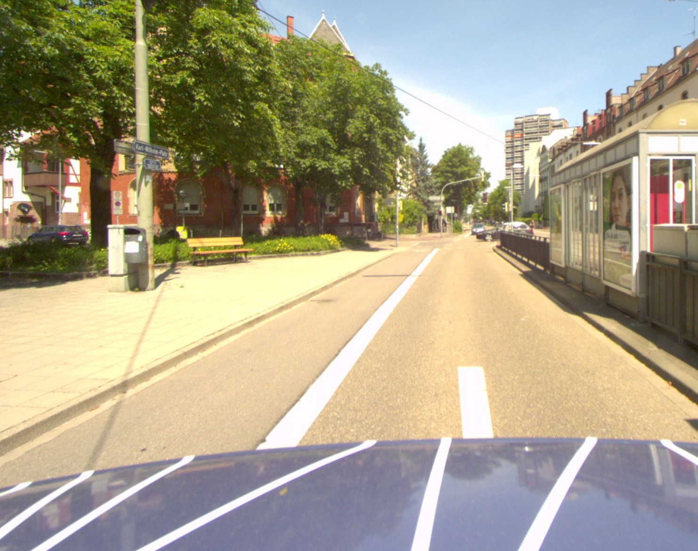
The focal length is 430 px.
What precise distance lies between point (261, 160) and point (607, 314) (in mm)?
13280

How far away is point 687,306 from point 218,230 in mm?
35128

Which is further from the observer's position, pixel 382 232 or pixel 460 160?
pixel 460 160

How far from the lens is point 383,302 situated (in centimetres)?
905

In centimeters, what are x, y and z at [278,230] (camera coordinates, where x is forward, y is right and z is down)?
(3837, -546, -398)

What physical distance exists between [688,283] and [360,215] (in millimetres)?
39391

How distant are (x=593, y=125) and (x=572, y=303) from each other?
70.2m

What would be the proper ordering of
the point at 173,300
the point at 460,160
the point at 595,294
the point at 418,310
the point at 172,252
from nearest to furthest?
the point at 595,294 < the point at 418,310 < the point at 173,300 < the point at 172,252 < the point at 460,160

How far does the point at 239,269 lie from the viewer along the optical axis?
14736 millimetres

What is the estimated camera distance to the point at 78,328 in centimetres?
752

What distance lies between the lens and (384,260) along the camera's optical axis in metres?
18.5

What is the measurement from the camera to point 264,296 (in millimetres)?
9996

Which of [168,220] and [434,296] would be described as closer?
[434,296]

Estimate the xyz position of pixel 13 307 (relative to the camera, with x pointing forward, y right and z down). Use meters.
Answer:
(9.05, -5.53, 0.46)

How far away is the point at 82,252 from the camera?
48.0ft

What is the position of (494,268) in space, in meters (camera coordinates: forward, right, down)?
(14.18, 5.09, -0.20)

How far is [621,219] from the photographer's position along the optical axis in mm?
5307

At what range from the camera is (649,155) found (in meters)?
4.67

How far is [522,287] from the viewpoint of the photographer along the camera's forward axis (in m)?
9.91

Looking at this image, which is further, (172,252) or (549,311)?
(172,252)

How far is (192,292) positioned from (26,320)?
2.95m

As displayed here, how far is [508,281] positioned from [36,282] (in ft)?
37.2

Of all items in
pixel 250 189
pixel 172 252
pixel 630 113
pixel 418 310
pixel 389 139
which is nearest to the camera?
pixel 418 310
